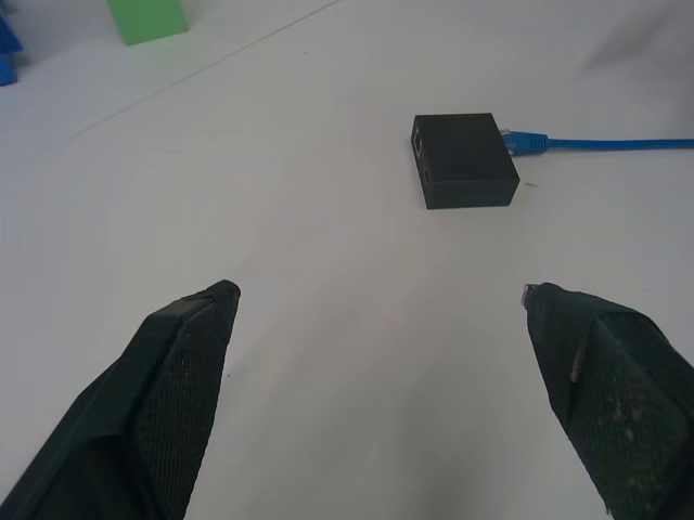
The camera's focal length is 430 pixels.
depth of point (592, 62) 29.9 centimetres
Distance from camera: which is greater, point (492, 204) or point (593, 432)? point (492, 204)
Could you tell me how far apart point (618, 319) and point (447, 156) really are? 15.6 centimetres
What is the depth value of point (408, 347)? 16.4 centimetres
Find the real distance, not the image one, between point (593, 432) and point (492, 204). 15.9 centimetres
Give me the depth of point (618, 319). 7.3 centimetres
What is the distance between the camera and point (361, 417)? 14.4 centimetres
